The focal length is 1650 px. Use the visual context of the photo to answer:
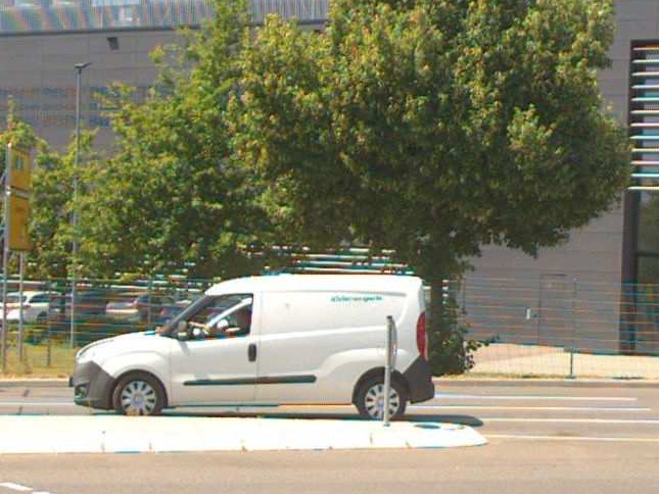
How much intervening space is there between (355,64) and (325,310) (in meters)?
8.75

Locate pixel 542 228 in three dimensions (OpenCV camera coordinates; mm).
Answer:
(4145, -349, 32089)

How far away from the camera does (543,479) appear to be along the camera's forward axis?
15.8 meters

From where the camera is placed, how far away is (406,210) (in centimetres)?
3085

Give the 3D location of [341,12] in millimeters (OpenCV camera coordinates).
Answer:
(254, -4246, 31818)

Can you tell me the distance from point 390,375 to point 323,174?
432 inches

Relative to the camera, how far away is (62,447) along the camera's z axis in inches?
686

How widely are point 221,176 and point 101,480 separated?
982 inches

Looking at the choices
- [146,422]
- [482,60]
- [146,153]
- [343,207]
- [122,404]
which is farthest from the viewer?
[146,153]

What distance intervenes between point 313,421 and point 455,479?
4473mm

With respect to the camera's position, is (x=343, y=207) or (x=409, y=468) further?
(x=343, y=207)

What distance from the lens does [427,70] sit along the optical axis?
1127 inches

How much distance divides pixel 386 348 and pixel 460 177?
8390 mm

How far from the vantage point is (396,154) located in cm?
2943

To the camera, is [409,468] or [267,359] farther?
[267,359]

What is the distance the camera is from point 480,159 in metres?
29.0

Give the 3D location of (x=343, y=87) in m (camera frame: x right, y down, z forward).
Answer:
(0.26, -2.65, 29.10)

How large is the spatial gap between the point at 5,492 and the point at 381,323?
7.75 m

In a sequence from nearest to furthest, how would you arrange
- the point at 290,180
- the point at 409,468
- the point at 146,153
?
1. the point at 409,468
2. the point at 290,180
3. the point at 146,153

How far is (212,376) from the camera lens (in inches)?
831

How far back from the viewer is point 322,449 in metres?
18.3

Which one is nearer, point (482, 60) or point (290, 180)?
point (482, 60)

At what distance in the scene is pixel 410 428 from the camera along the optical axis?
1933 cm
